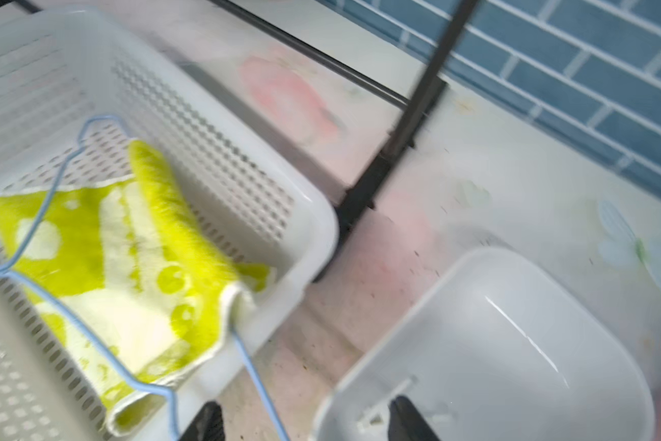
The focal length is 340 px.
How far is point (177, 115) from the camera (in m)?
0.319
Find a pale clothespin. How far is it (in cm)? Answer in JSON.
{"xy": [375, 413], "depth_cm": 27.8}
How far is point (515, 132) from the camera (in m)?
0.454
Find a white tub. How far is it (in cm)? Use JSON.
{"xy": [546, 323], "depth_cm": 29.7}
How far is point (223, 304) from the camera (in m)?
0.180
